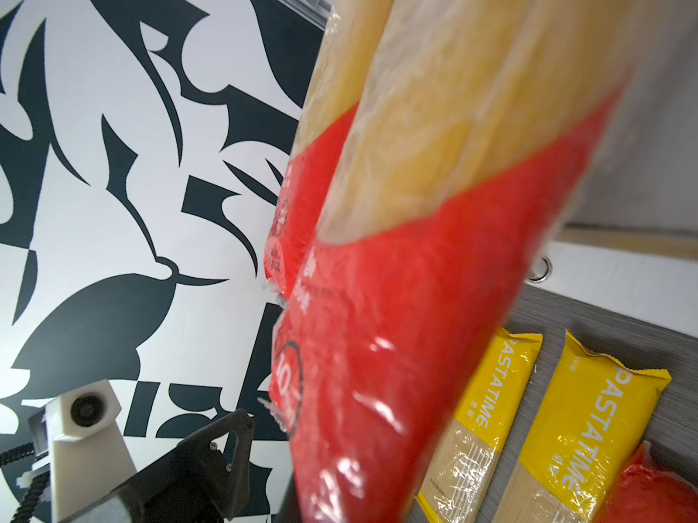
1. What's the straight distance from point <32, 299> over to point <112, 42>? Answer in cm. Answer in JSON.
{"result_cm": 35.6}
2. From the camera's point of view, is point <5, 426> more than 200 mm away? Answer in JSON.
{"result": true}
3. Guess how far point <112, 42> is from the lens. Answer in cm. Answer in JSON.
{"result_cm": 40.1}
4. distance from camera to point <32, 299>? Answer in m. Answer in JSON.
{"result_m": 0.415}
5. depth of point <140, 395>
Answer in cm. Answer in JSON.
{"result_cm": 49.3}
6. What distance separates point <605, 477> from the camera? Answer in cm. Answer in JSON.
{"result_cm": 28.4}
